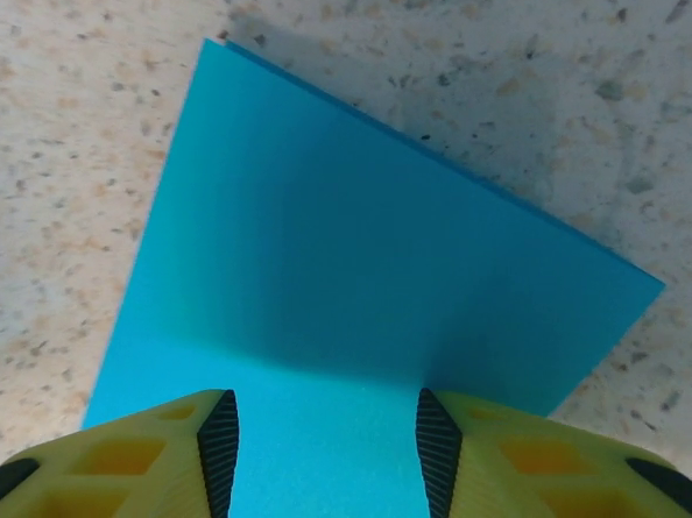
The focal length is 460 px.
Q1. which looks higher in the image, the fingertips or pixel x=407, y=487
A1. the fingertips

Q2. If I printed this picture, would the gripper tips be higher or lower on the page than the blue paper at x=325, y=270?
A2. lower

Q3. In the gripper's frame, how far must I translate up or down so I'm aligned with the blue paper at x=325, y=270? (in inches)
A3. up: 0.9 inches

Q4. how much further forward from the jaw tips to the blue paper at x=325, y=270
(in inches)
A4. 0.7 inches

